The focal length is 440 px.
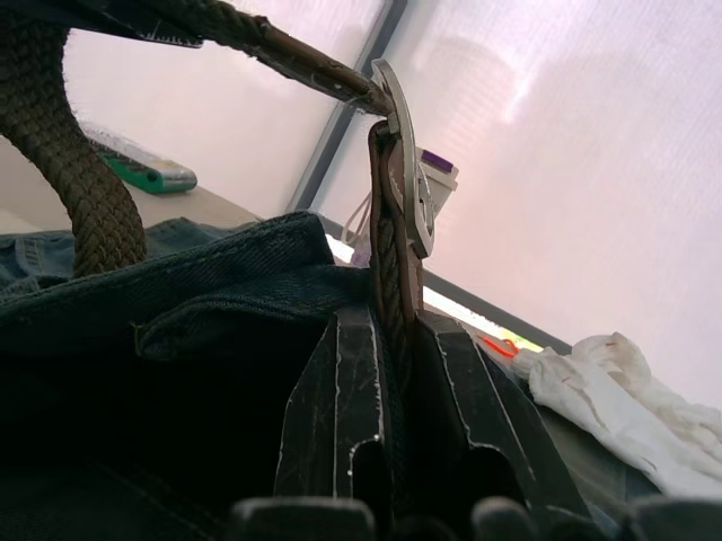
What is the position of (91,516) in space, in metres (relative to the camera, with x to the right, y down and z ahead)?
(-0.072, 0.065, 0.117)

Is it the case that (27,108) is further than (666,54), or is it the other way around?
(666,54)

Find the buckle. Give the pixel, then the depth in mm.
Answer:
(405, 169), 100 mm

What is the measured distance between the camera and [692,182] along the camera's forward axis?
2.630 ft

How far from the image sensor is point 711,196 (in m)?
0.802

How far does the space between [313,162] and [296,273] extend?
0.762 metres

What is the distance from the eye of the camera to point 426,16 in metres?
0.821

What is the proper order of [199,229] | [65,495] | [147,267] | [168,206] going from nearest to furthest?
[147,267] < [65,495] < [199,229] < [168,206]

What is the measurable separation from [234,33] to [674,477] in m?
0.449

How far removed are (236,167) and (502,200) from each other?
513mm

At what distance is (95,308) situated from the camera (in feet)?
0.329

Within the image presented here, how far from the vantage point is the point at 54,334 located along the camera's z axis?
10.6cm

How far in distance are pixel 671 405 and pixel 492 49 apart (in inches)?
25.98

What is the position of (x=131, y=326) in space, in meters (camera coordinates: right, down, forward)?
(-0.055, 0.013, 0.105)

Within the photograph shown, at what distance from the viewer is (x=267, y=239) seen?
10.1cm

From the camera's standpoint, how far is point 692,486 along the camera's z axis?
14.29 inches

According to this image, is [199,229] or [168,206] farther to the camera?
[168,206]

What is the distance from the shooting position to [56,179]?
116mm
